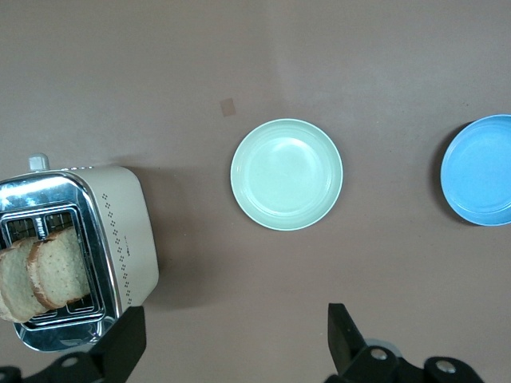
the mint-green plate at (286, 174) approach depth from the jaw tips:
41 cm
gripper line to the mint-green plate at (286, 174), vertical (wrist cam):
up by 6 cm
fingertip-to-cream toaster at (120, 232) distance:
35 cm
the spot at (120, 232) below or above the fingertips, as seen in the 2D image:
above
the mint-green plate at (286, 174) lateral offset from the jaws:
right by 6 cm
